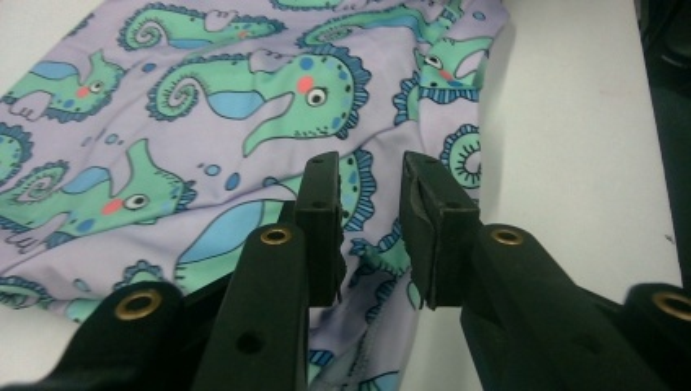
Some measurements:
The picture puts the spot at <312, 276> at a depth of 8.0 cm.
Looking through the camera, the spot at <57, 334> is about 14.4 cm away.
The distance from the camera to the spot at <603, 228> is 13.1 cm.
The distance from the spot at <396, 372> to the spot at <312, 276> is 5.9 cm.
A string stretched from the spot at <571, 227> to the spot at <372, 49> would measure 10.6 cm.
